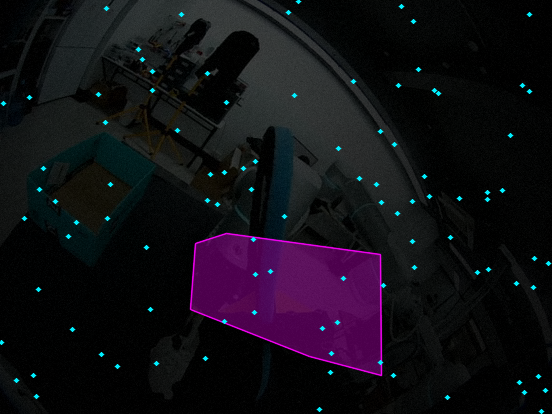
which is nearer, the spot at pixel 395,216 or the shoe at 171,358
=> the shoe at 171,358
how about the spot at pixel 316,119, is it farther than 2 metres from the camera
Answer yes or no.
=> yes
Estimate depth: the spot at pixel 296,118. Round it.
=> about 2.9 metres
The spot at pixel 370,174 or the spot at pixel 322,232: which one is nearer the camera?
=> the spot at pixel 370,174
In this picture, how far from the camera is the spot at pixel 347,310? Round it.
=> about 3.0 metres
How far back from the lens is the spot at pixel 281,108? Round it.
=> about 2.8 metres
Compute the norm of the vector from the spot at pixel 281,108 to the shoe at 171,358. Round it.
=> about 3.1 metres
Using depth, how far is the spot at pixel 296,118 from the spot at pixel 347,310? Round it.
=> about 3.2 metres
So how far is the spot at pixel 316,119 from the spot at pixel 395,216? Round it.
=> about 3.0 metres
